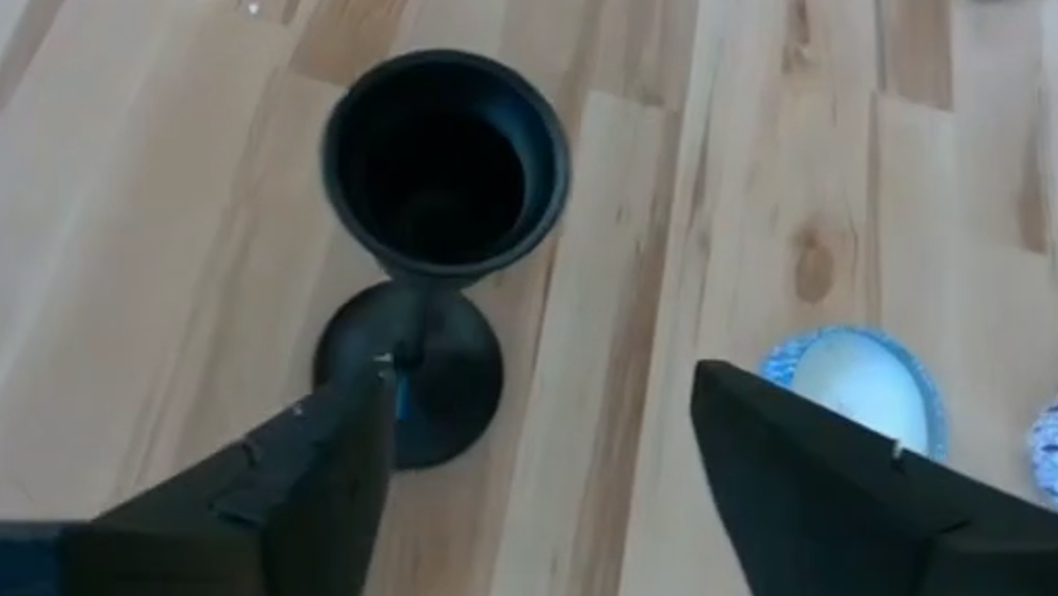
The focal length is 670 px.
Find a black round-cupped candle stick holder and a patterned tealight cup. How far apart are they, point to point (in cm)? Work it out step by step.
Black round-cupped candle stick holder: pixel (442, 92), depth ≈ 9.3 cm
Patterned tealight cup: pixel (843, 364), depth ≈ 24.0 cm
Offset in the image plane ≈ 14.5 cm
Depth offset = 24.0 - 9.3 = 14.7 cm
Total distance = √(offset in the image plane² + depth offset²) = √(14.5² + 14.7²) = 20.6 cm
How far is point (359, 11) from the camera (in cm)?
29.4
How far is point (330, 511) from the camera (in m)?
0.075
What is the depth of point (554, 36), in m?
0.304
